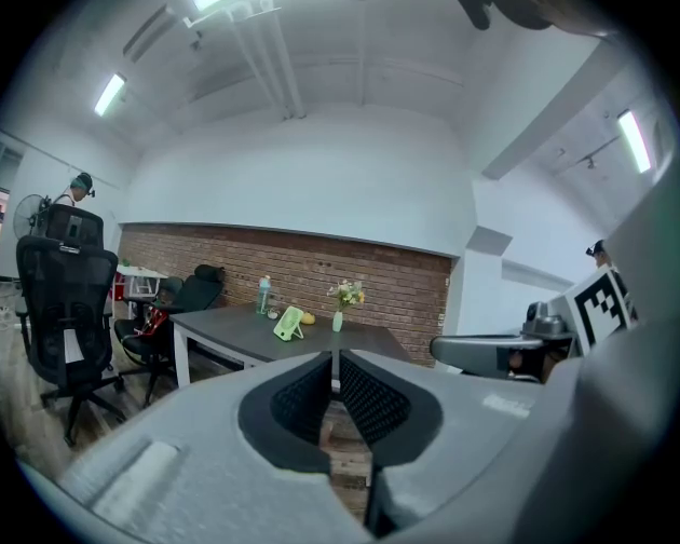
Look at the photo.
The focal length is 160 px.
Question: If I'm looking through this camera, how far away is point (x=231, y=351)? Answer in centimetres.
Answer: Point (x=231, y=351) has a depth from the camera of 54.5 cm.

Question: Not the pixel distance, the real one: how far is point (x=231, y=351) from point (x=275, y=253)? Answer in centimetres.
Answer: Going straight from point (x=231, y=351) to point (x=275, y=253) covers 101.9 cm.

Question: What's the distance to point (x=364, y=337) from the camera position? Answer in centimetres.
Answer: From the lens, point (x=364, y=337) is about 97.4 cm away.

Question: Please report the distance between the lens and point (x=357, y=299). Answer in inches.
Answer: The distance between the lens and point (x=357, y=299) is 38.7 in.

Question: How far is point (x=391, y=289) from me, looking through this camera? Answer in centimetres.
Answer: The estimated depth of point (x=391, y=289) from the camera is 133.2 cm.

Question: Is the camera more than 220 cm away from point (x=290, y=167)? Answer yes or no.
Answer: no

